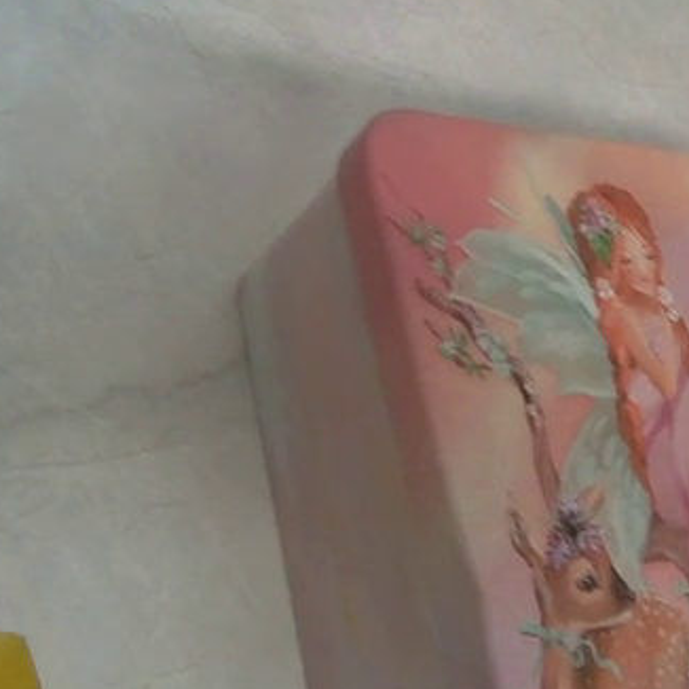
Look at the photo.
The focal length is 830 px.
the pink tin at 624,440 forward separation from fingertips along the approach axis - 9.8cm.
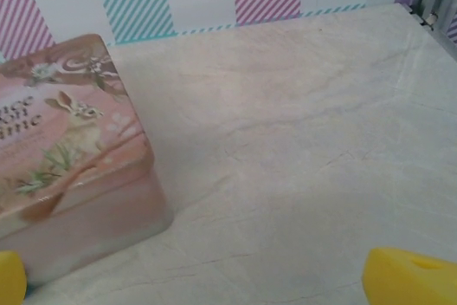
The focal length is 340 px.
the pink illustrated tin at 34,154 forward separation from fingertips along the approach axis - 12.1cm.
